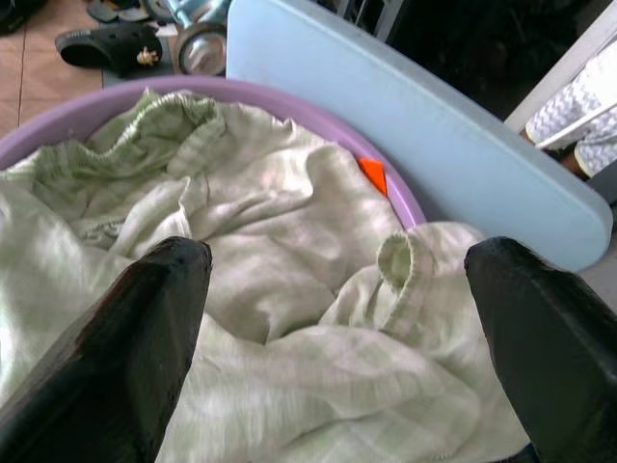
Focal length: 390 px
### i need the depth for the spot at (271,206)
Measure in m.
Approx. 0.282 m.

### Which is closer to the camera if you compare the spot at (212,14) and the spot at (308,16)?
The spot at (308,16).

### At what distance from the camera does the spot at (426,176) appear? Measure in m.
Approx. 0.330 m.

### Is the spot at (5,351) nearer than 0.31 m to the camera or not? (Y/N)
Y.

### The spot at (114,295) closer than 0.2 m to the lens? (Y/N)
Y.

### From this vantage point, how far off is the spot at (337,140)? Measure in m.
Approx. 0.329 m.

